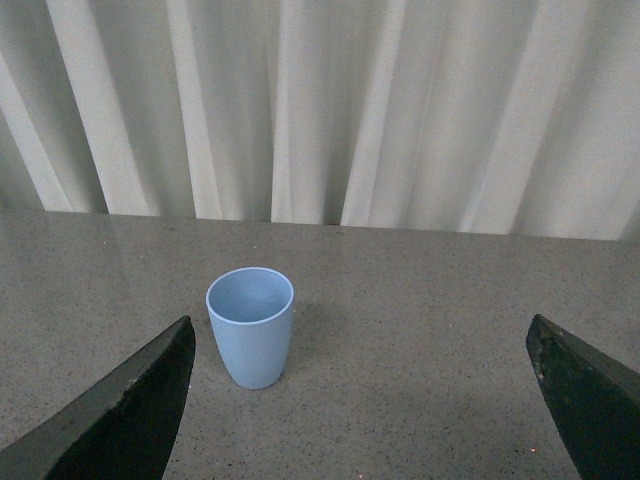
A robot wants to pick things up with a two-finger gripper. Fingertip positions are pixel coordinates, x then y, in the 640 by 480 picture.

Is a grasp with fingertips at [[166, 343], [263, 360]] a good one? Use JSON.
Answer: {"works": false, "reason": "slips"}

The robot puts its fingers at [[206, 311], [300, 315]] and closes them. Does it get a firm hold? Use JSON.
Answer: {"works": true}

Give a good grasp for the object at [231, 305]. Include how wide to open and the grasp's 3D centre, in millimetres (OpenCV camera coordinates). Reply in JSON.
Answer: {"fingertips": [[203, 323], [299, 311]], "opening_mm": 90, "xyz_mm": [-63, 67, 376]}

